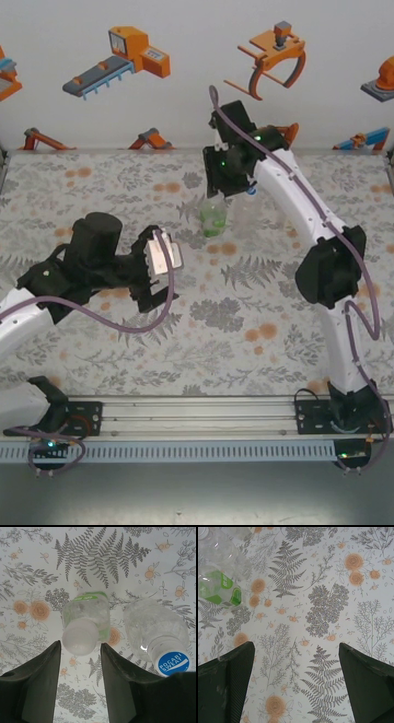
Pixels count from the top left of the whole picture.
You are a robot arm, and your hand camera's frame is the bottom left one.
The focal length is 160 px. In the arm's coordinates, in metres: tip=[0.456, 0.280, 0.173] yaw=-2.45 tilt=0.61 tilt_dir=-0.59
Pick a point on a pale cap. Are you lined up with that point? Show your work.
Pale cap: at (80, 635)
Where the gripper would land, going straight down: (80, 645)
Gap right in the picture ≈ 0.001 m
Gap up in the picture ≈ 0.011 m
Picture right, in the arm's axes = (cos(yaw), sin(yaw)) = (cos(-2.45), sin(-2.45)) = (-0.770, -0.638)
Picture up, in the arm's axes = (-sin(yaw), cos(yaw)) = (0.638, -0.770)
Move = gap right × picture right + gap up × picture up = 0.001 × (-0.770, -0.638) + 0.011 × (0.638, -0.770) = (0.006, -0.009) m
Goal = tip + move = (0.456, 0.280) + (0.006, -0.009) = (0.462, 0.271) m
Distance to move = √(0.006² + (-0.009)²) = 0.011 m
Lined up (within 0.02 m)? 0.011 < 0.02, so yes
